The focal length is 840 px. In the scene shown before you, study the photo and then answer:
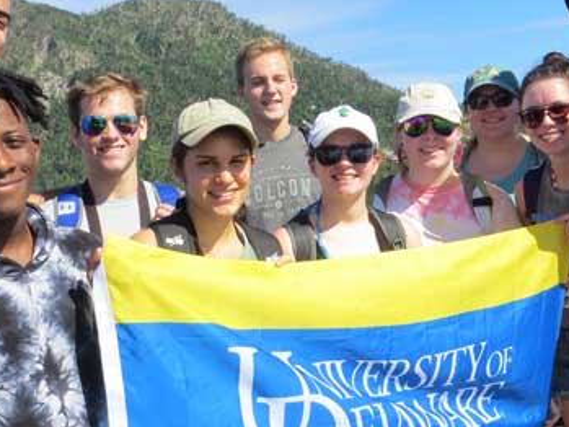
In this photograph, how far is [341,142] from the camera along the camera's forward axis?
432 centimetres

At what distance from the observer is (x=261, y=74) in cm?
608

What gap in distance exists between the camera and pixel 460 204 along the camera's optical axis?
4.64 meters

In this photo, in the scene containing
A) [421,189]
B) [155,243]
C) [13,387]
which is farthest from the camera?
[421,189]

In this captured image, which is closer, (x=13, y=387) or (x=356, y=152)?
(x=13, y=387)

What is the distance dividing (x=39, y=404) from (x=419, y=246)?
214 cm

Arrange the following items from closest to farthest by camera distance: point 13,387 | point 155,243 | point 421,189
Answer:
point 13,387
point 155,243
point 421,189

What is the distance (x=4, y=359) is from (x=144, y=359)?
71 centimetres

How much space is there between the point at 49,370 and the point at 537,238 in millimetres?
2576

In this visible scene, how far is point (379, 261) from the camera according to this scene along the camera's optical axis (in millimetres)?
4127

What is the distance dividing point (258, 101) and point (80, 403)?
3.23 metres

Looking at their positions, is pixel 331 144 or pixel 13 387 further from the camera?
pixel 331 144

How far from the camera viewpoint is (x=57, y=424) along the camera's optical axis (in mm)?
3085

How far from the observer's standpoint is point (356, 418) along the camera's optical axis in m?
3.95

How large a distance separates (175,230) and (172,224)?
58 millimetres

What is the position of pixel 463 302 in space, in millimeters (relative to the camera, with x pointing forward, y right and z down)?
(4278, 928, 460)

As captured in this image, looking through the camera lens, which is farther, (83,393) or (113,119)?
(113,119)

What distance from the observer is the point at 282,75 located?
6.13m

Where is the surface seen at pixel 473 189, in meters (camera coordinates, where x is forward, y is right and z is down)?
(4.66, 1.07, -0.13)

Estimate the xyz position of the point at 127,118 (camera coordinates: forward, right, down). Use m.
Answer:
(5.01, -0.92, -0.56)

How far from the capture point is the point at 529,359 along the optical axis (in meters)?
4.35

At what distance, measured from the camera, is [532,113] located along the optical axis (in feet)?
14.2

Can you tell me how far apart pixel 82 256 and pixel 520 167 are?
316cm
